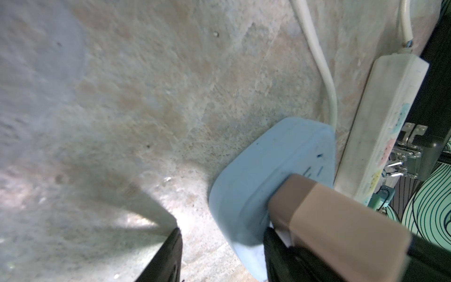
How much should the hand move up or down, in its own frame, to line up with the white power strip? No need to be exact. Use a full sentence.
Aligning the fingers with the white power strip, as seen in the wrist camera, takes a vertical move of 8 cm up.
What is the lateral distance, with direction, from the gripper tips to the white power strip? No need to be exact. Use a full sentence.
To be in line with the white power strip, the fingertips should slide 17 cm right.
